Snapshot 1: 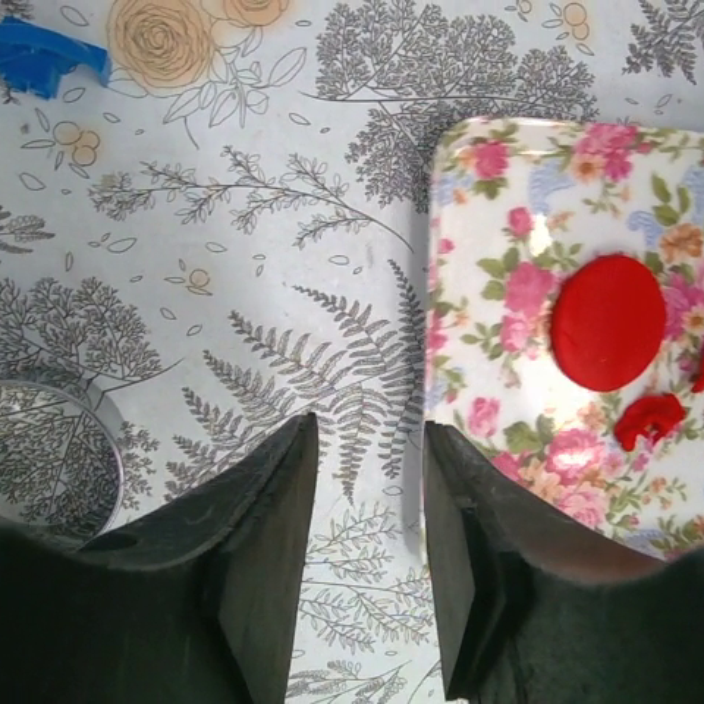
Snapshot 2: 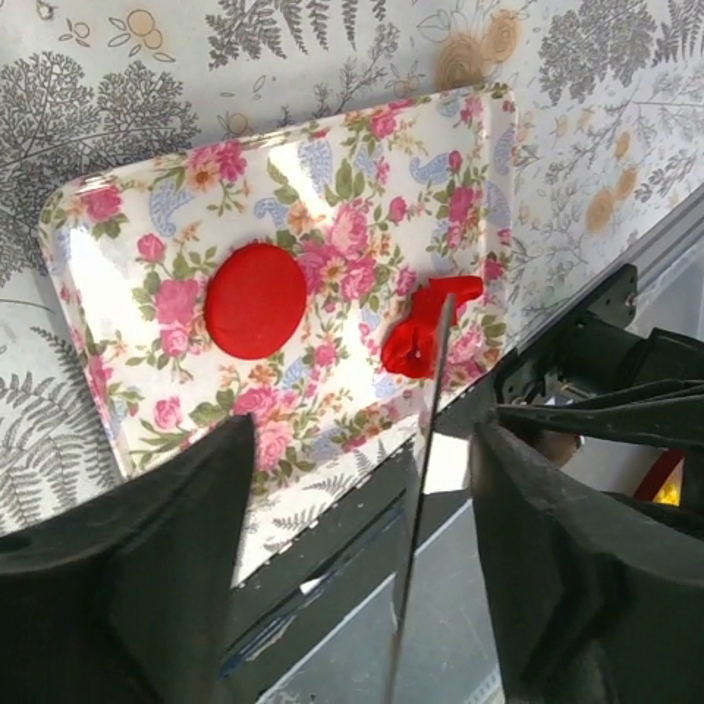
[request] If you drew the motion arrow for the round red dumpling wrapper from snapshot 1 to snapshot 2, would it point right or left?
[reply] left
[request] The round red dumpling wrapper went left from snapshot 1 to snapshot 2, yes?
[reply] yes
